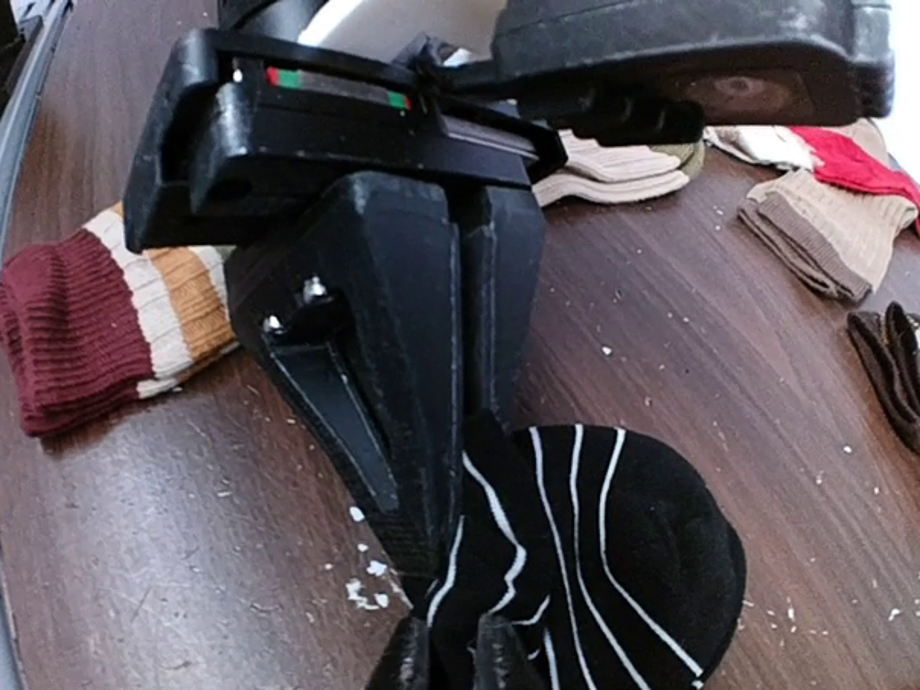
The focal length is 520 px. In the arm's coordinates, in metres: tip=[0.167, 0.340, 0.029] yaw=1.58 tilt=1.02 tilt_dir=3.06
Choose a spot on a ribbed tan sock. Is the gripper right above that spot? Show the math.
Ribbed tan sock: at (832, 229)
Going straight down, the gripper lands at: (453, 639)
Error right in the image ~ 0.216 m
Error up in the image ~ 0.176 m
Image right, in the arm's axes = (cos(yaw), sin(yaw)) = (cos(1.58), sin(1.58)) = (-0.009, 1.000)
Image up, in the arm's axes = (-sin(yaw), cos(yaw)) = (-1.000, -0.009)
Move = error right * image right + error up * image up = 0.216 * (-0.009, 1.000) + 0.176 * (-1.000, -0.009) = (-0.178, 0.214) m
Target = tip + move = (0.167, 0.340) + (-0.178, 0.214) = (-0.011, 0.554) m
Distance to move = sqrt((-0.178)**2 + 0.214**2) = 0.278 m
Lined up (within 0.02 m)? 0.278 >= 0.02, so no
